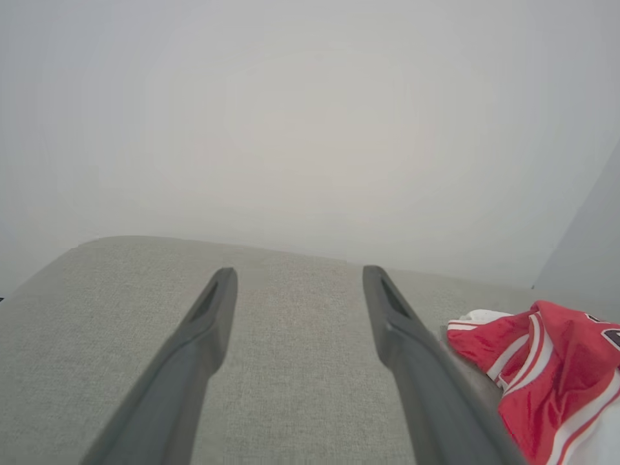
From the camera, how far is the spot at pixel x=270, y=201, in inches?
25.7 in
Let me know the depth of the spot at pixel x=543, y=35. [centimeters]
54.8 cm
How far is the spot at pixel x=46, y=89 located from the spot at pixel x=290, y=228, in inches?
20.1 in
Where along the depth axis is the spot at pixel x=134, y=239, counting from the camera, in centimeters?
49.0 cm
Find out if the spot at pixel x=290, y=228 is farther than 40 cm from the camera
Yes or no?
yes
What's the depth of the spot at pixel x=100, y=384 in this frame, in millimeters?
256 mm
